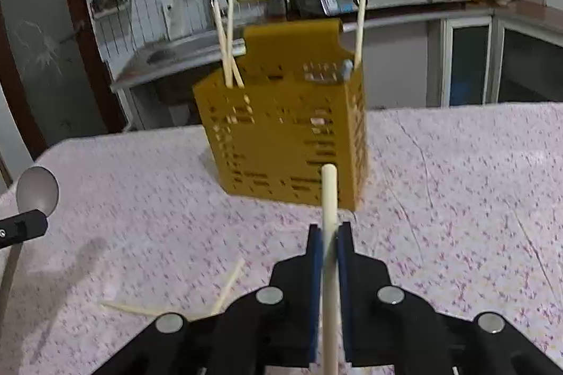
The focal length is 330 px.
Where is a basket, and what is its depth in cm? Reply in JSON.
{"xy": [295, 118], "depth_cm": 28.3}
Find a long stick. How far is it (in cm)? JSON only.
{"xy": [327, 173], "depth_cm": 14.3}
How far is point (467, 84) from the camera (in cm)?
140.4
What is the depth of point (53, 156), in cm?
49.3
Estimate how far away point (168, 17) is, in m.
1.234
